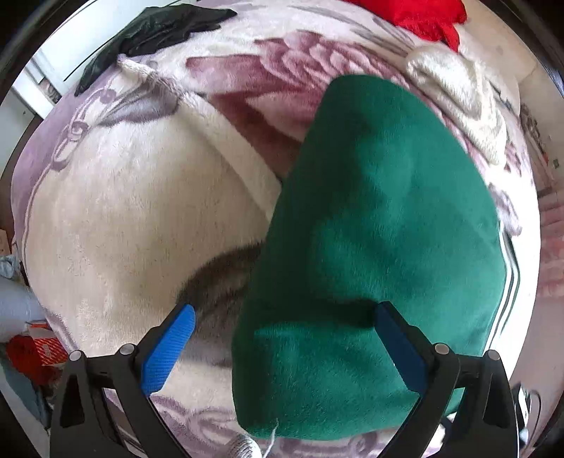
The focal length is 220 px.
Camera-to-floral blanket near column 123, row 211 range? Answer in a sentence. From the viewpoint of this photo, the floral blanket near column 123, row 211 is 19.1 centimeters away.
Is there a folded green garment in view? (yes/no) Yes
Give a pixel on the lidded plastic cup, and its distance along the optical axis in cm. I'd need a view that shows the lidded plastic cup, and this one doesn't.
